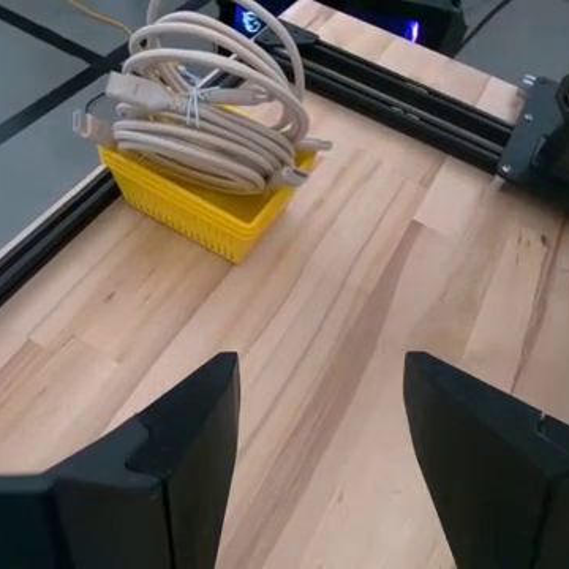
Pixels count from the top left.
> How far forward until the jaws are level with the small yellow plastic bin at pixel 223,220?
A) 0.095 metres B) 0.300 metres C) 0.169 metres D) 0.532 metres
B) 0.300 metres
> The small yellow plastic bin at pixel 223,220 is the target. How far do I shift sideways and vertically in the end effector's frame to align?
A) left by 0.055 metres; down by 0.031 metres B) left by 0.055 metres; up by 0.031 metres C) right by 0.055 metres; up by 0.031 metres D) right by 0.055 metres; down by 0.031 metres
A) left by 0.055 metres; down by 0.031 metres
